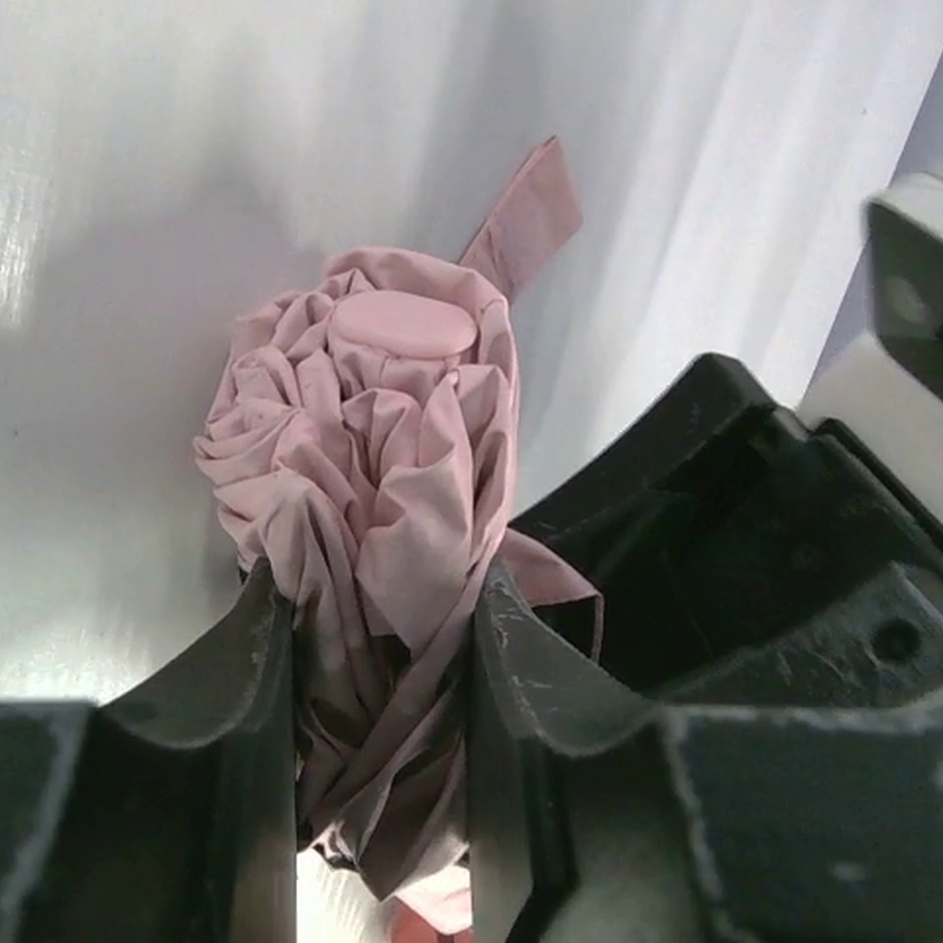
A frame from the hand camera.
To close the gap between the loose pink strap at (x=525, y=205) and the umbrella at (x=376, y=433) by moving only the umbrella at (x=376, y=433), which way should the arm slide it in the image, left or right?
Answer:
Right
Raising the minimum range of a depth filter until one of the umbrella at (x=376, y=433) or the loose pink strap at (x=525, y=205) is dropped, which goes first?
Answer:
The umbrella
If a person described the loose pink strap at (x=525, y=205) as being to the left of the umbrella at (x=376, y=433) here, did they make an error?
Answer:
Yes
